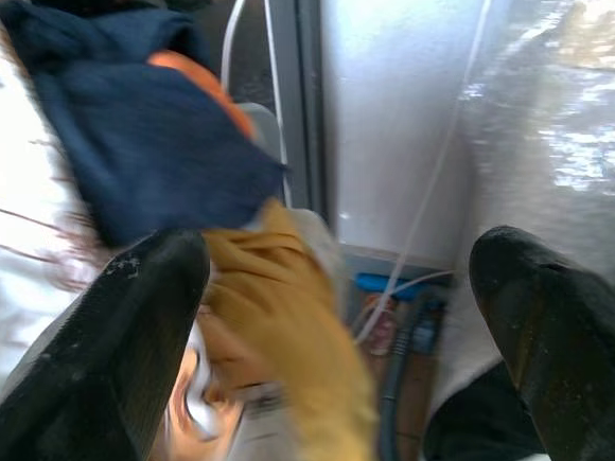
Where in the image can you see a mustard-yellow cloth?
(280, 333)

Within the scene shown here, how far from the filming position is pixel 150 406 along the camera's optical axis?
7.4 centimetres

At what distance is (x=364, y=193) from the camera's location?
0.955 meters

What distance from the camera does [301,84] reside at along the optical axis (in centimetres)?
82.3

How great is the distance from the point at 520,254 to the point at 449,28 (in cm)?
75.3

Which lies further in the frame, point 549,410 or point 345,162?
point 345,162

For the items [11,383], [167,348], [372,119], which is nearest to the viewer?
[11,383]

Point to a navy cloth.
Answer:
(148, 148)

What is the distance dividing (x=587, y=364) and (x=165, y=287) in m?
0.069

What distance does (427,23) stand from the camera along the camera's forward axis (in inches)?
28.87

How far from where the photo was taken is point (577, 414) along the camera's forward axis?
6.7 centimetres

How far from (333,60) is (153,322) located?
0.821m

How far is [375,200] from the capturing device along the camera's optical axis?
95.4cm

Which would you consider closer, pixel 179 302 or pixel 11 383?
pixel 11 383

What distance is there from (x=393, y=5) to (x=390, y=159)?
0.287 m

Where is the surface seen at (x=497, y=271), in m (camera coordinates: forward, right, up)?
(0.092, 0.041, -0.009)

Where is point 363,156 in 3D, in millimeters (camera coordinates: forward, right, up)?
(912, 118, 155)

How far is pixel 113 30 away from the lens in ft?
0.768

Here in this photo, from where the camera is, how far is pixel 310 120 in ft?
2.828
